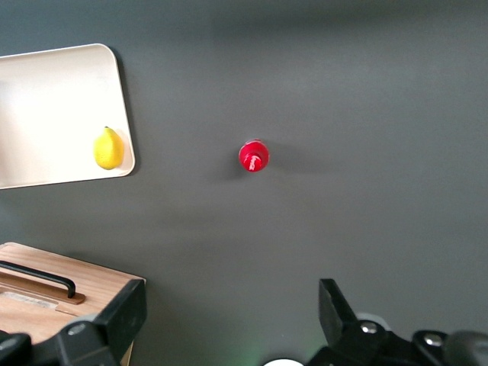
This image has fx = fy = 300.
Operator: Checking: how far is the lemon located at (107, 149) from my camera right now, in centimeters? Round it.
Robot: 59 cm.
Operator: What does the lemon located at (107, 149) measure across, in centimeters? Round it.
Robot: 6 cm.
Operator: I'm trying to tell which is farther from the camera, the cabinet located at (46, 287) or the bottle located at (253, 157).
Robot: The cabinet.
